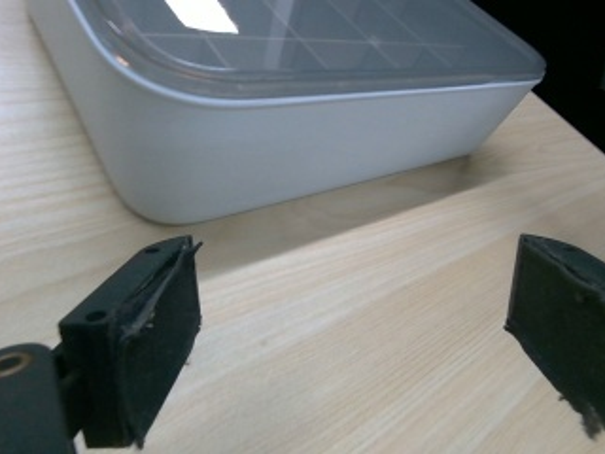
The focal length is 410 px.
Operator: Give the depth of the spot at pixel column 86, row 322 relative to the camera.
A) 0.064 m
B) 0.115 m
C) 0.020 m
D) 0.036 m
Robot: A
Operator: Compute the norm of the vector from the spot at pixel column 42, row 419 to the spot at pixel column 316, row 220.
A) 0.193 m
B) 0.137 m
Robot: A
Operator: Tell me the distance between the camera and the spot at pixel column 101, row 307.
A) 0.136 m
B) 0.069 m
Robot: B
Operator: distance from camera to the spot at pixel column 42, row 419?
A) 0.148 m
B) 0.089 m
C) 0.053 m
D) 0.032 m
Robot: C
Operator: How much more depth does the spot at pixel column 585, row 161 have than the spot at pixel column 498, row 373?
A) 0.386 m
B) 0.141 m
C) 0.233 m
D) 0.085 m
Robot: C
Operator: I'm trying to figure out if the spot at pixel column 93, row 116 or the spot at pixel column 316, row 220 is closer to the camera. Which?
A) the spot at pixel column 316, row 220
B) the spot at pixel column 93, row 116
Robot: B
